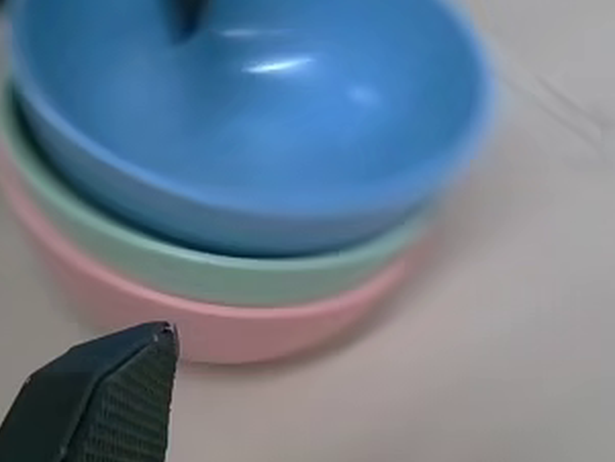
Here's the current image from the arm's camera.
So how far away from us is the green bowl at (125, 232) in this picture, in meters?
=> 0.204 m
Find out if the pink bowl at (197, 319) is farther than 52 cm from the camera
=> no
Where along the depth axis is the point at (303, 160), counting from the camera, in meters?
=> 0.288 m
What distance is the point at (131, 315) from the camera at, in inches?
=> 8.7 in
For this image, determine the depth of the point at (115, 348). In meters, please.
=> 0.088 m
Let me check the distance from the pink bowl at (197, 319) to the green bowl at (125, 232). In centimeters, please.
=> 3.1 cm
